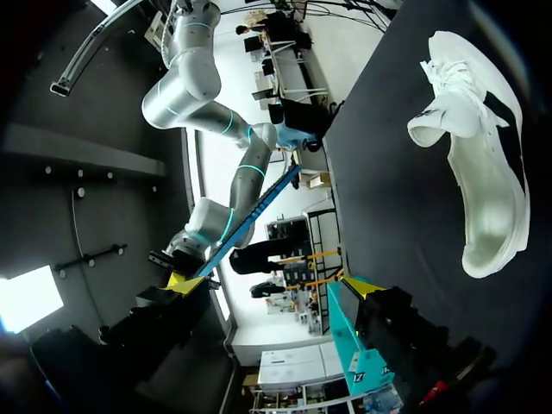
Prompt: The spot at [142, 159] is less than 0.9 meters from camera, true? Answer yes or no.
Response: No.

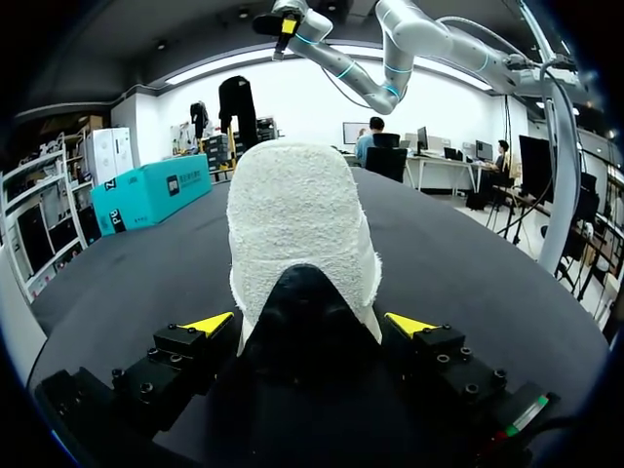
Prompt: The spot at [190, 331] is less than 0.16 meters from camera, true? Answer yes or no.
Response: Yes.

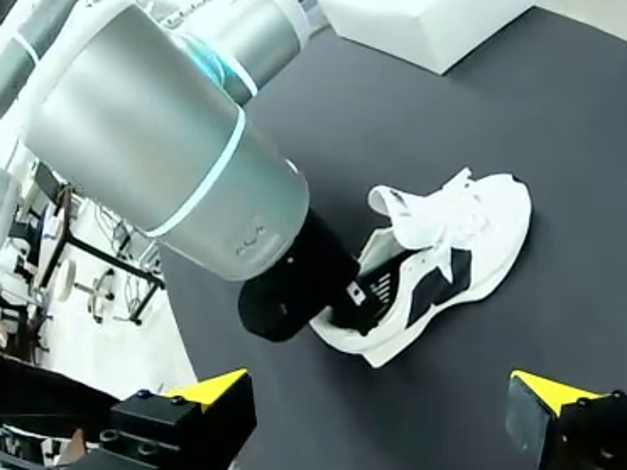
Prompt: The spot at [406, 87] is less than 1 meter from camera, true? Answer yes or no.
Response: Yes.

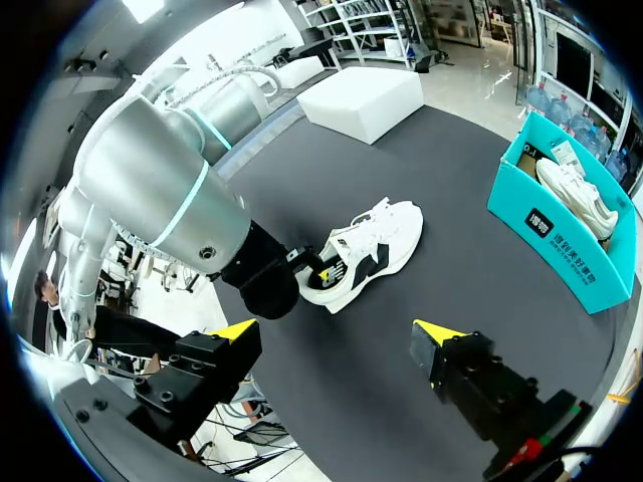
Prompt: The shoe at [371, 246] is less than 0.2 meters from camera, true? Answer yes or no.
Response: No.

